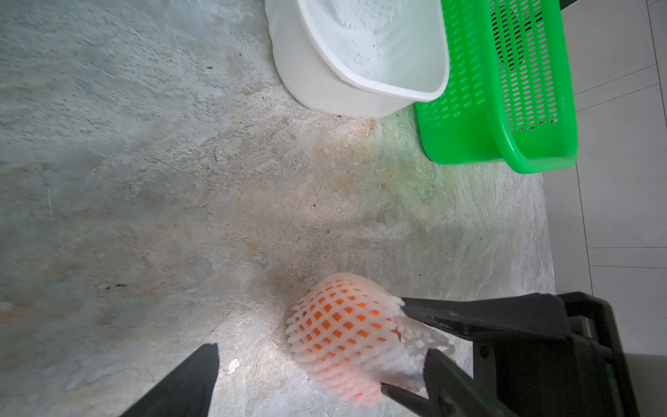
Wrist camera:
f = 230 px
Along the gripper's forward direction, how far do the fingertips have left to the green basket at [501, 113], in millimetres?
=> About 144 millimetres.
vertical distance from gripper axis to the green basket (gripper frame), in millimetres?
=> Looks like 74 millimetres up.
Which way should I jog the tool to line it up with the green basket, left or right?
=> Right.
